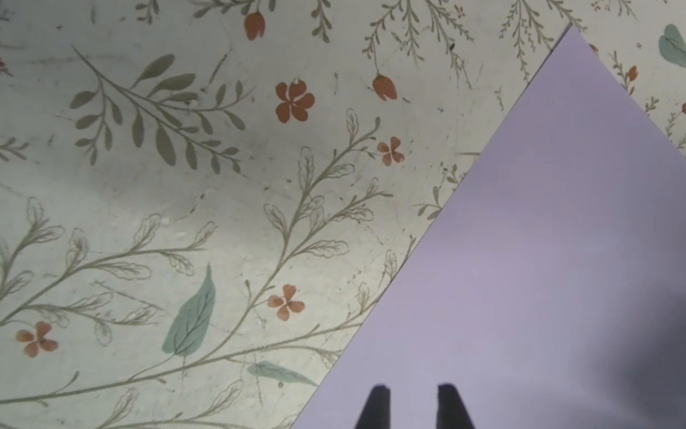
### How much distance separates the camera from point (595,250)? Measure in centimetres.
It's about 17.7 cm away.

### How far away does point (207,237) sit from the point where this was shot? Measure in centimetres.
16.7 cm, roughly.

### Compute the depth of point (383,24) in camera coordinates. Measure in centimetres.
Point (383,24) sits about 16.3 cm away.

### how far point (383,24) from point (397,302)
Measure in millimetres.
About 120 mm.

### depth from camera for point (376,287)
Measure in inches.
Maybe 6.8 in.

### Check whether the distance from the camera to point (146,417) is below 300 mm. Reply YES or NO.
YES

